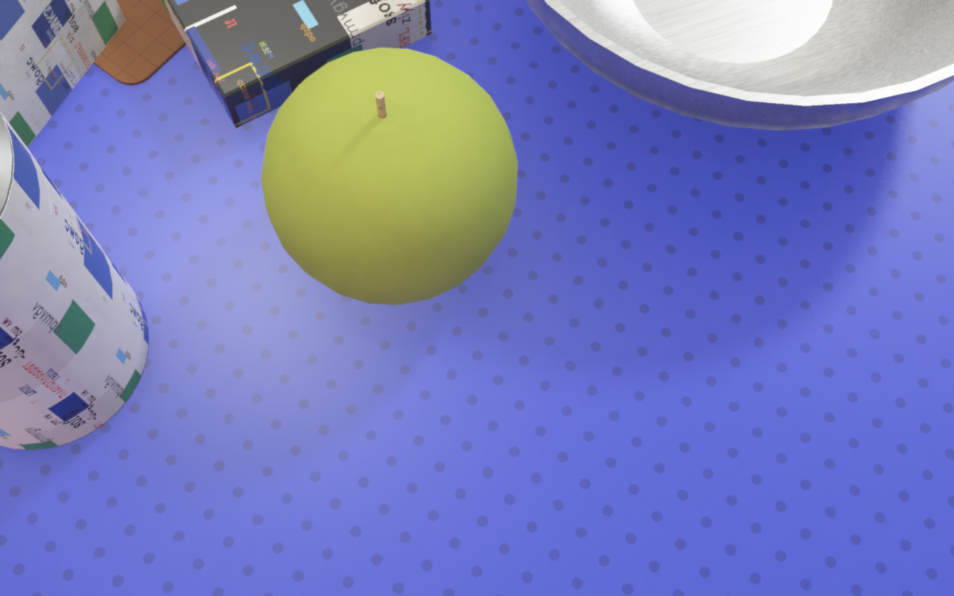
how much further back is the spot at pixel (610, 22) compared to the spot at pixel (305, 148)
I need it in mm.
I'd say 90 mm.
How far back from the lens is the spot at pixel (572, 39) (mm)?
Looks like 331 mm.
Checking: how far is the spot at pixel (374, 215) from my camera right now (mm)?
About 299 mm.
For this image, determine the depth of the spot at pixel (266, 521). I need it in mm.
Roughly 331 mm from the viewpoint.
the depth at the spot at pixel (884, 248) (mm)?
It's 368 mm away.
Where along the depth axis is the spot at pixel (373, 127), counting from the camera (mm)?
300 mm, roughly.
